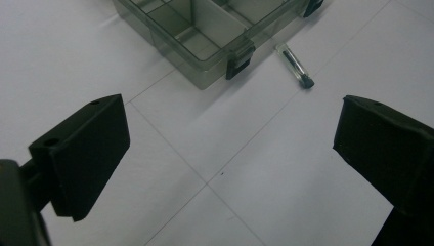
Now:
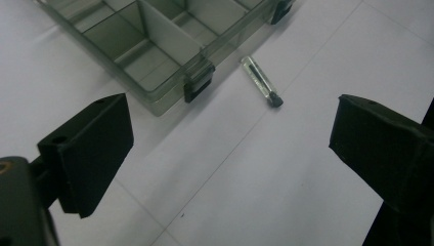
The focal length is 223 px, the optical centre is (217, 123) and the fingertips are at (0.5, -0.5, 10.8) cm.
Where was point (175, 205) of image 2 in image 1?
[215, 165]
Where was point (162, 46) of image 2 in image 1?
[206, 32]
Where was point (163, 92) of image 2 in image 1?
[211, 64]
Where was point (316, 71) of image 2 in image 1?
[346, 59]
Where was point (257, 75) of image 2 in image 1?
[289, 60]
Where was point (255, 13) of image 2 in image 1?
[291, 4]
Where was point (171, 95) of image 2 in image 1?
[215, 71]
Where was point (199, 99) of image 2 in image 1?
[238, 78]
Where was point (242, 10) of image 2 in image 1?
[280, 0]
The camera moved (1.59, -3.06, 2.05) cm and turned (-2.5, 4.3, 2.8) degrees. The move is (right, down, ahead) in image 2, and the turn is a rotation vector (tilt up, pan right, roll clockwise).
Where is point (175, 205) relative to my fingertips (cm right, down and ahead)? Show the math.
Same point in image 1: (215, 165)
Lens distortion: small
Corrected for the turn = (215, 165) rotated by (2.5, -4.3, -2.8) degrees = (200, 156)
Disparity in y = 156 - 205 = -49 px
Pixels from centre = 156 - 123 = 33 px
Depth = (focal length * move down - pixels from centre * move ahead) / disparity = (223 * (-3.06) - 33 * 2.05) / (-49) = (-682.38 - 67.65) / (-49) = -750.03 / (-49) = 15.3 cm
Right of the camera = (x - centre x) * depth / focal length = (175 - 217) * 15.3 / 223 = -2.9 cm
Down from the camera = (y - centre y) * depth / focal length = (205 - 123) * 15.3 / 223 = 5.6 cm
From the fingertips = (right, down, depth) - fingertips = (-2.9, 5.6, 15.3) - (0.5, -0.5, 10.8) = (-3.4, 6.1, 4.5) cm
Between the fingers? no
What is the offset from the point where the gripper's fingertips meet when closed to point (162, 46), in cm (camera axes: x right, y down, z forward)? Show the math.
Same point in image 1: (206, 32)
Lens distortion: small
Corrected for the turn = (206, 32) rotated by (2.5, -4.3, -2.8) degrees = (184, 21)
Disparity in y = 21 - 46 = -25 px
Pixels from centre = 21 - 123 = -102 px
Depth = (focal length * move down - pixels from centre * move ahead) / disparity = (223 * (-3.06) - (-102) * 2.05) / (-25) = (-682.38 - (-209.1)) / (-25) = -473.28 / (-25) = 18.9 cm
Right of the camera = (x - centre x) * depth / focal length = (162 - 217) * 18.9 / 223 = -4.7 cm
Down from the camera = (y - centre y) * depth / focal length = (46 - 123) * 18.9 / 223 = -6.5 cm
From the fingertips = (right, down, depth) - fingertips = (-4.7, -6.5, 18.9) - (0.5, -0.5, 10.8) = (-5.2, -6.0, 8.1) cm
Between the fingers? no
